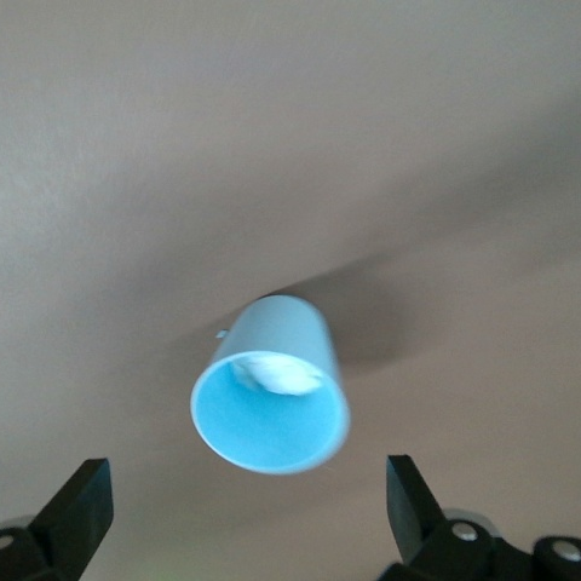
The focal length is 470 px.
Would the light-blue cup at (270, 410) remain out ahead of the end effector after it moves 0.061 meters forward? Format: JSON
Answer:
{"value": true}
